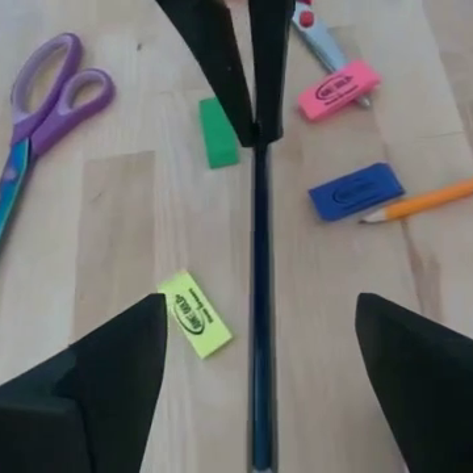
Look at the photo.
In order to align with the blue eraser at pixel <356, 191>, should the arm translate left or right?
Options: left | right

right

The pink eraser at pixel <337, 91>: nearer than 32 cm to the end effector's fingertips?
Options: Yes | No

Yes

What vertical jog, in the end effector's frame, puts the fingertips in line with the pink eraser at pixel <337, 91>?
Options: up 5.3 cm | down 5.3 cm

up 5.3 cm

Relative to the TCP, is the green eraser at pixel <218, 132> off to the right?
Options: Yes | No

No

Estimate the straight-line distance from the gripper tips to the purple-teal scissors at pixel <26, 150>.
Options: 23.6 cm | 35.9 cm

23.6 cm

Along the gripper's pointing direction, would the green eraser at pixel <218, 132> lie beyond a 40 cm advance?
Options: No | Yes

No

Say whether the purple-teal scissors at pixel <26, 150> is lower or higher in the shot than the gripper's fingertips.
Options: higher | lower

higher

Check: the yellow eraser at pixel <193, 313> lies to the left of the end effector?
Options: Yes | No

Yes

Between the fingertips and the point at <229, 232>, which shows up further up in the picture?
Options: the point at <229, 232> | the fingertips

the point at <229, 232>

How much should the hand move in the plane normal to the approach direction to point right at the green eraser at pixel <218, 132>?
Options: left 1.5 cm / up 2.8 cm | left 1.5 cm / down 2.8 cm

left 1.5 cm / up 2.8 cm

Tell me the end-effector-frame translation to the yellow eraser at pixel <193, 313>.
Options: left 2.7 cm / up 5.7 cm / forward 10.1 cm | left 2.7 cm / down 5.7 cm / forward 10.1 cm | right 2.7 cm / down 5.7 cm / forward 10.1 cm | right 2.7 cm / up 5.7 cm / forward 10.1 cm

left 2.7 cm / down 5.7 cm / forward 10.1 cm

